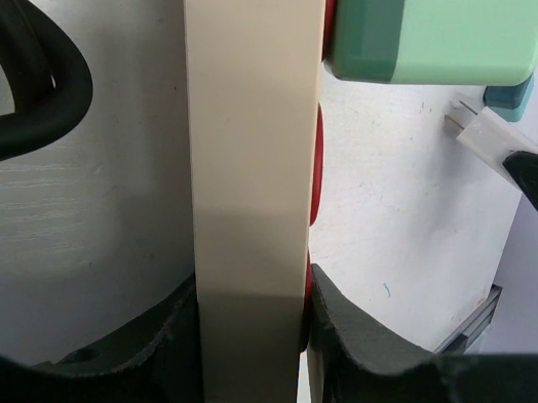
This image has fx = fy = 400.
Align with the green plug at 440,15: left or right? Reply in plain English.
My answer: right.
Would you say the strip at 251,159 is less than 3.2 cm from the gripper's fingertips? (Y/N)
N
